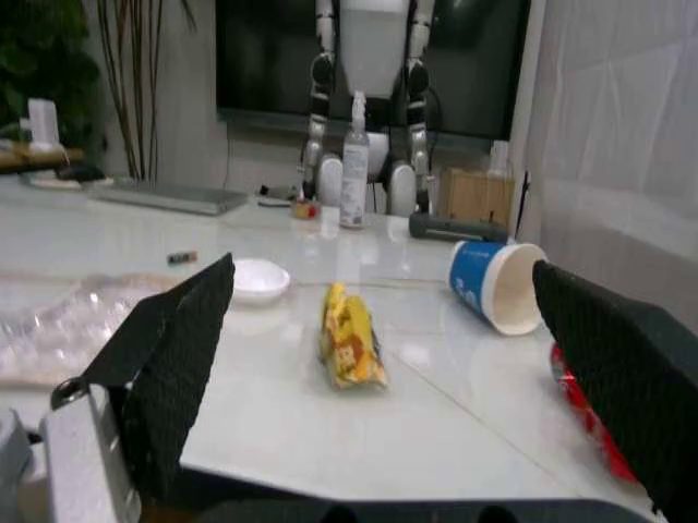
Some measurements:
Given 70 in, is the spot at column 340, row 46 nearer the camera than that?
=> yes
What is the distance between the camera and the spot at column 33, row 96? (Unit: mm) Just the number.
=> 2177
